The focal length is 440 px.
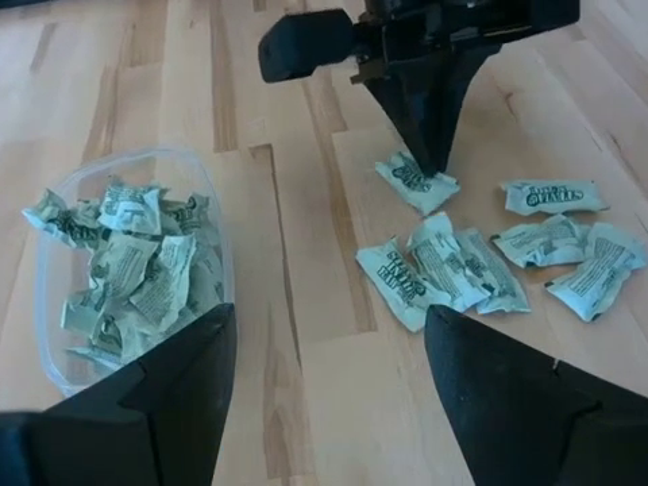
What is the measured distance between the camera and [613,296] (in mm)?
234

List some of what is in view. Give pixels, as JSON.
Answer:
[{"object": "clear tub", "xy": [57, 317]}]

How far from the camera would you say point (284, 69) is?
0.219 metres

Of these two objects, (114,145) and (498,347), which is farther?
(114,145)

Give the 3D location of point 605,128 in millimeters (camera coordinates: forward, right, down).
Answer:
(309, 189, -77)

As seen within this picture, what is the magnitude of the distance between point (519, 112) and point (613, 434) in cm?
30.9

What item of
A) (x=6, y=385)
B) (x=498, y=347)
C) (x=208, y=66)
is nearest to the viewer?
(x=498, y=347)

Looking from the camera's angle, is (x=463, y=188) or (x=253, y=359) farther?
(x=463, y=188)

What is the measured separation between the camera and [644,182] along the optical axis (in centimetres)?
28.2

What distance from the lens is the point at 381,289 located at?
24.5cm

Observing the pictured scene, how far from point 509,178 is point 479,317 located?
0.102 m

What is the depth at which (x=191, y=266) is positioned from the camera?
20.5cm

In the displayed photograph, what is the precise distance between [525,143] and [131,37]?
0.354 meters

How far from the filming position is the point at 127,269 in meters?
0.196

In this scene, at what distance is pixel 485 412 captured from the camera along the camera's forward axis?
0.265 ft

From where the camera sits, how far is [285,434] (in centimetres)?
20.8

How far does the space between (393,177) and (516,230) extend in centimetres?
8.1

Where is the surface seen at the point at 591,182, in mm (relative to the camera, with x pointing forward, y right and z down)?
(282, 165, -37)
